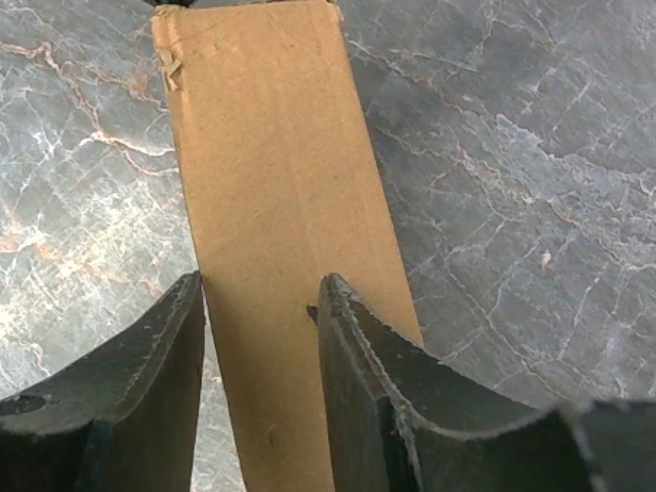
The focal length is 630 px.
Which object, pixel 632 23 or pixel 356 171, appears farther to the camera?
pixel 632 23

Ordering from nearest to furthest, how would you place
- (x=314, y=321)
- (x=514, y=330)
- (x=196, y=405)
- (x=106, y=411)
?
(x=106, y=411) → (x=196, y=405) → (x=314, y=321) → (x=514, y=330)

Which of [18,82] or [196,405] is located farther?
[18,82]

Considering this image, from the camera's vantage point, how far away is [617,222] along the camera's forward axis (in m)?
0.26

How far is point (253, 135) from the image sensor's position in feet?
0.51

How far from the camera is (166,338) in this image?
0.326ft

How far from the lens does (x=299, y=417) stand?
0.15m

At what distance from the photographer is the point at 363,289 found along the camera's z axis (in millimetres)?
156

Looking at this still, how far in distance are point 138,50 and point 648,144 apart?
213 millimetres

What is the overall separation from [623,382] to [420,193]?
104 mm

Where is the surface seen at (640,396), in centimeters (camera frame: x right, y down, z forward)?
(11.7, 5.7, 25.1)

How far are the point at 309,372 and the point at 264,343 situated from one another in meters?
0.01

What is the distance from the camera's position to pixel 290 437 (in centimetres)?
14.6

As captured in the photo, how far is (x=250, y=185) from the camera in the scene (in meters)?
0.15

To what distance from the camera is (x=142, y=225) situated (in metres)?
0.25

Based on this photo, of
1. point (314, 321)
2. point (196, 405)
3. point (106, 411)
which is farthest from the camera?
point (314, 321)

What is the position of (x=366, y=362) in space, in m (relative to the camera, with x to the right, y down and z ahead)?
(0.005, 0.017, 0.093)

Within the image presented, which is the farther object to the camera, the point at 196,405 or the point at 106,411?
the point at 196,405

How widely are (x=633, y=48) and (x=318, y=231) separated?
184 mm

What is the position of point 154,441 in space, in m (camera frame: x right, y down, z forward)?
(-0.023, 0.026, 0.083)

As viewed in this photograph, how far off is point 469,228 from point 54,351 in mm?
174

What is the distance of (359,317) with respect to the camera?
0.373 ft

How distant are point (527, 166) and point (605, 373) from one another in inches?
3.32
